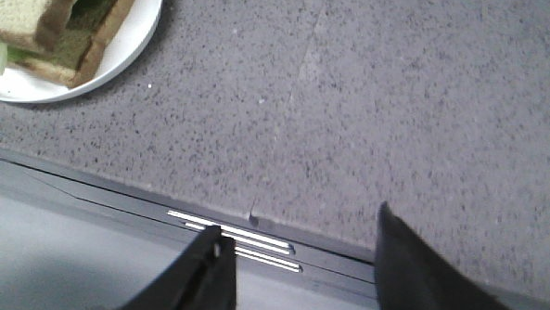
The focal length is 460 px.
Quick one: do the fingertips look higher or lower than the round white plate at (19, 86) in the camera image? Lower
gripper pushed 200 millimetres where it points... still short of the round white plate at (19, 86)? Yes
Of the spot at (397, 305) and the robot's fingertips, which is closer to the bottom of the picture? The spot at (397, 305)
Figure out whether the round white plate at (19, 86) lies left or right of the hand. Left
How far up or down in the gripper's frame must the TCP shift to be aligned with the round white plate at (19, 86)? Down by 23 millimetres
